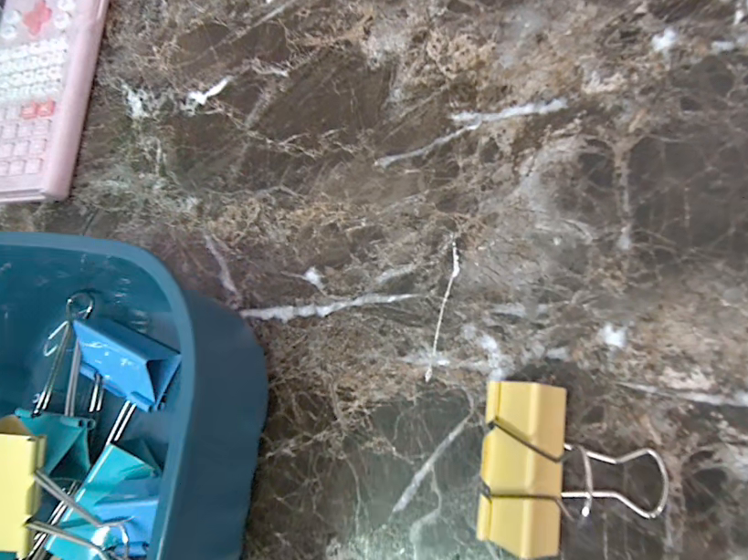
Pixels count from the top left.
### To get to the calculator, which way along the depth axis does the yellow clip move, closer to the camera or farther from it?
farther

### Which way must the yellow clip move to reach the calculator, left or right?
left

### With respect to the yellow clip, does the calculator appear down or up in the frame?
up

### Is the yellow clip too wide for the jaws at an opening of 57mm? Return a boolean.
false

